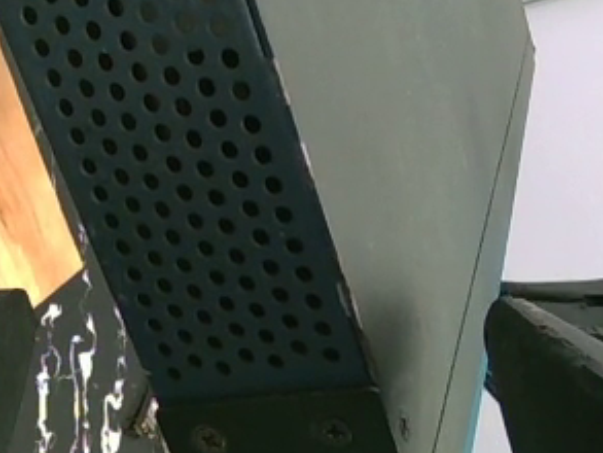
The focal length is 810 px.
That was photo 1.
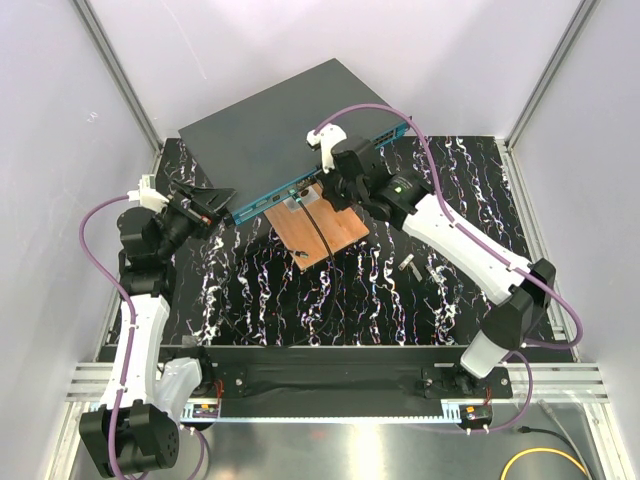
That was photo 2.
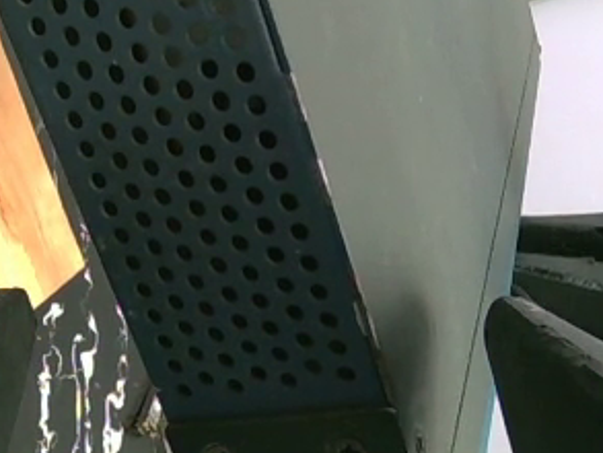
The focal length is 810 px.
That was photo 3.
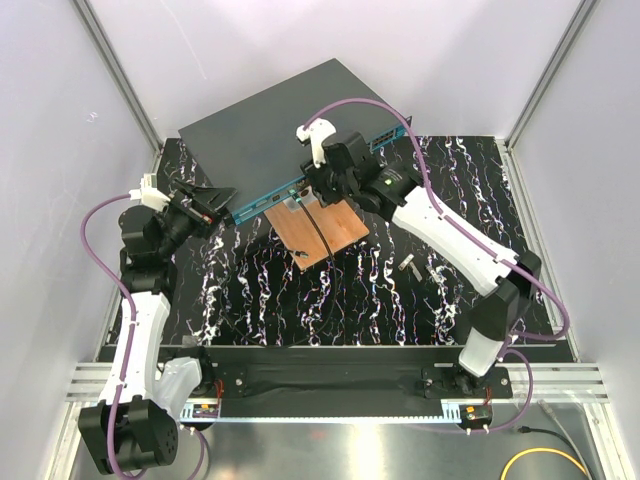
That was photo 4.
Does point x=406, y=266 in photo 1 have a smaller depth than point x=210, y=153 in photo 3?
No

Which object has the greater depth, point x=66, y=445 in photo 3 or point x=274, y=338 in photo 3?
Point x=66, y=445 in photo 3

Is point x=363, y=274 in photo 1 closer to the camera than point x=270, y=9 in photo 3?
No

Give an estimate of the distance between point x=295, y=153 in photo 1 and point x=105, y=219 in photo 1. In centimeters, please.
3.6 centimetres

